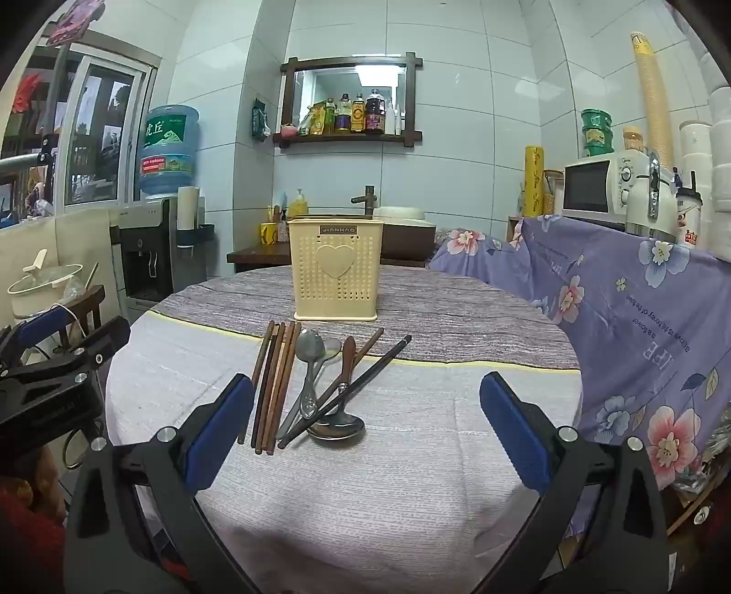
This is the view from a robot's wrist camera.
> Give me the difference in range between the cream perforated utensil holder at pixel [336, 270] and the large spoon at pixel [338, 427], the first being farther. A rough figure will do.
22 centimetres
> I want to know how far the cream perforated utensil holder at pixel [336, 270] is from the large spoon at pixel [338, 427]. A rough figure will do.
26 centimetres
> In three-dimensional space, how far apart are the round table at pixel [411, 457] and the spot at [471, 69]? A rough figure will do.
175 centimetres
> Tell me the distance between the spot at [474, 453] and the spot at [212, 263]. A rough figure will do.
128 centimetres
> How far from the camera would you say the round table at pixel [411, 457] is? A rough figure will do.
19 centimetres
> What's the range from the camera to the spot at [165, 234]? A rough figure will do.
85 centimetres
> How far does the camera sit from the spot at [212, 263]? A rough figure will do.
115 centimetres
> I need to know: is the spot at [474, 453] nearer the camera than the spot at [560, 145] is?
yep
